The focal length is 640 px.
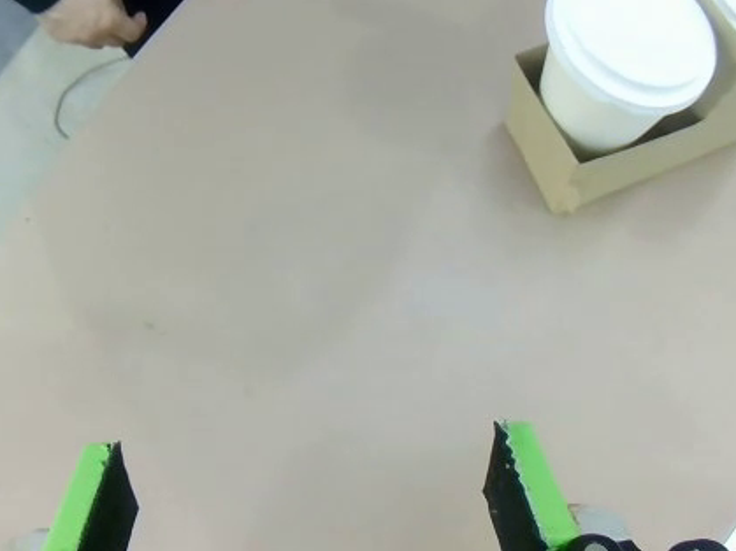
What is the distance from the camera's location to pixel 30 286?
48.1 centimetres

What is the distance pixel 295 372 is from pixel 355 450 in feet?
0.23

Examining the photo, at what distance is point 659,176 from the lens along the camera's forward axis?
0.44 metres

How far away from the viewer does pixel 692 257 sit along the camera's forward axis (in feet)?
1.38

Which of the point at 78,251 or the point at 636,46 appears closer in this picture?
the point at 636,46

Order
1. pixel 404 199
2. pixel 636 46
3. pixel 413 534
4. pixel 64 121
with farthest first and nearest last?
pixel 64 121 > pixel 404 199 > pixel 413 534 > pixel 636 46

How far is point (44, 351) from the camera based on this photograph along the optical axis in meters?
0.47

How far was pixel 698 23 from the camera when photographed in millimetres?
274

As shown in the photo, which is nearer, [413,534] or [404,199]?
[413,534]

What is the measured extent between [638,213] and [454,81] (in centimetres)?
16.9

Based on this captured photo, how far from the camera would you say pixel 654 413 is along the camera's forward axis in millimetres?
404

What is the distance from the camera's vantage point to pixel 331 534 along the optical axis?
16.32 inches

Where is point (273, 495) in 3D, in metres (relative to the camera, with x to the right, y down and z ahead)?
(-0.065, 0.155, 0.425)

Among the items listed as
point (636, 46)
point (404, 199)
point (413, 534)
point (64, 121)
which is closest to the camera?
point (636, 46)

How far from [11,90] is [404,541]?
1.84 m

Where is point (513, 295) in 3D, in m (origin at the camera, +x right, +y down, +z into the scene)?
(0.101, 0.014, 0.433)

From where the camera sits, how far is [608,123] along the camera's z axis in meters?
0.31

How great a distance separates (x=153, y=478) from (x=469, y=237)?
29.0 cm

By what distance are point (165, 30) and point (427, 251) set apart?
11.90 inches

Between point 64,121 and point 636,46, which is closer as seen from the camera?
point 636,46

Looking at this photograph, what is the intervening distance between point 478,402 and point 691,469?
16.3 centimetres

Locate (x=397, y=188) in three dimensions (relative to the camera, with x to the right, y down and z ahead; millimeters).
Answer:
(22, -63, 459)

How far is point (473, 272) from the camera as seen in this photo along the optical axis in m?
0.44
